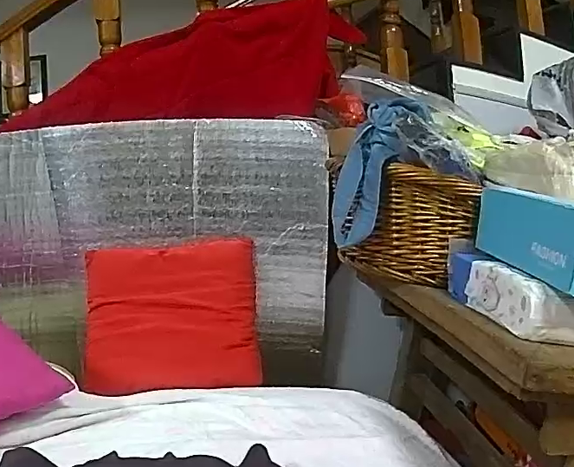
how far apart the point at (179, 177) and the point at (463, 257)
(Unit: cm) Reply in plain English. Going straight from the point at (179, 177) to the point at (463, 257) covers 70.3 cm.
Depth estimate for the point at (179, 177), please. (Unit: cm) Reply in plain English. The distance from the camera to the point at (179, 177) is 127.0 cm.
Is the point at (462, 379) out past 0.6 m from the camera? yes
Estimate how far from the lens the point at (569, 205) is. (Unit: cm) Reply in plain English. Looking through the camera, the point at (569, 205) is about 61.9 cm away.
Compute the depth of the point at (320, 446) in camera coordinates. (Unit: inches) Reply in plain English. The depth of the point at (320, 446) is 32.9 in.
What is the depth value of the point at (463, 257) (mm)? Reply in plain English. The distance between the lens and the point at (463, 257) is 862 mm.
